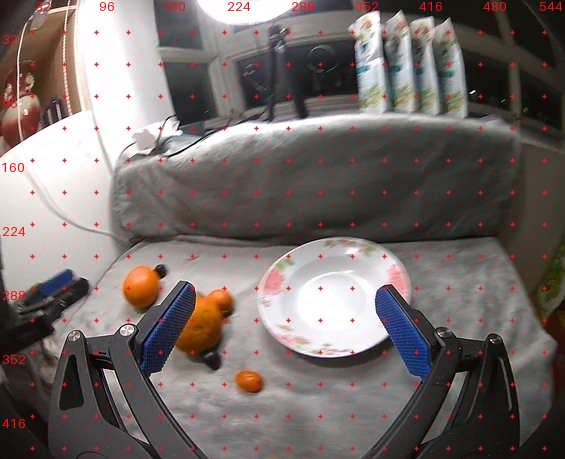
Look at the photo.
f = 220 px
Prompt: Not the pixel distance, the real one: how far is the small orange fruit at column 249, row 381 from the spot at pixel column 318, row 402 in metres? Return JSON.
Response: {"result_m": 0.070}

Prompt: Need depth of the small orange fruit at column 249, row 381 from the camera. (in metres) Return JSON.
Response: {"result_m": 0.171}

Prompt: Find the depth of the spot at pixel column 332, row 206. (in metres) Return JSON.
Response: {"result_m": 0.309}

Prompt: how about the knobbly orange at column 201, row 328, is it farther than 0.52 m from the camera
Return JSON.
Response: {"result": false}

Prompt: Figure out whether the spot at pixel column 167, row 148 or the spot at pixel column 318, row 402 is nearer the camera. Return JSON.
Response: {"result": "spot at pixel column 318, row 402"}

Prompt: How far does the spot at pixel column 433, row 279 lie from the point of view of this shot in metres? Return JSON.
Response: {"result_m": 0.237}

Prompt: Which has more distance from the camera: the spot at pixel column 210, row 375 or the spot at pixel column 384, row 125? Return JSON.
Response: {"result": "spot at pixel column 384, row 125"}

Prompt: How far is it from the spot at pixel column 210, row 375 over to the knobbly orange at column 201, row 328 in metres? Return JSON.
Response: {"result_m": 0.060}

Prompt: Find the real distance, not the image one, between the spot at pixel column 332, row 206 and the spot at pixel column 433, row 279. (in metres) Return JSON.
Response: {"result_m": 0.183}

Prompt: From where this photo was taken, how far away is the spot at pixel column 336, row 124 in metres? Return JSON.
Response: {"result_m": 0.258}

